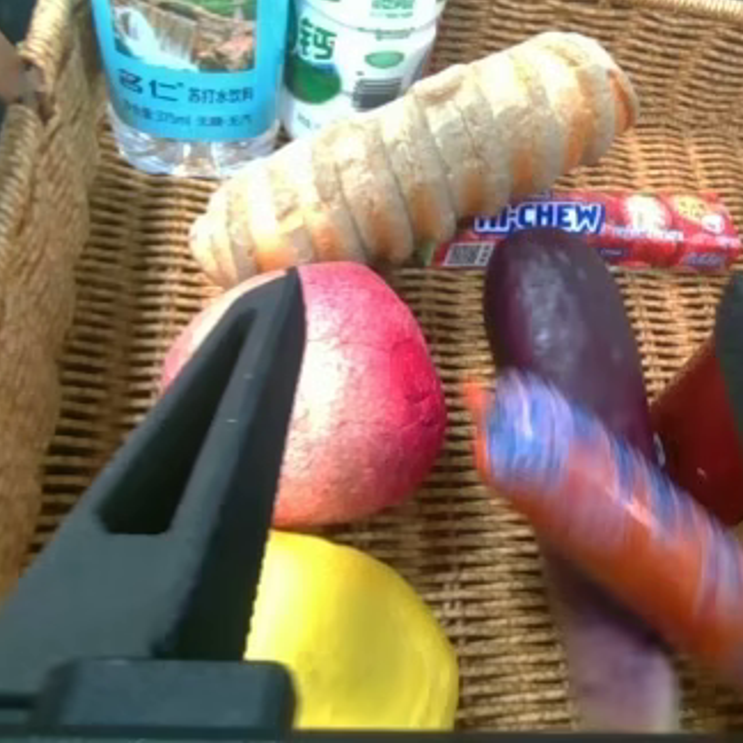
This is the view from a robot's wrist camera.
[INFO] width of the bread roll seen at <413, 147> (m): 0.04
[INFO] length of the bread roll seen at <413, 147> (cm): 14
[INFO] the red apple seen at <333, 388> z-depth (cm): 17
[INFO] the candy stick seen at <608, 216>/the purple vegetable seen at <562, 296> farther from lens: candy stick
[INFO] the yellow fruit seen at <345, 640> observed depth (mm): 156
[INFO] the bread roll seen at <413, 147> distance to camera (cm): 21
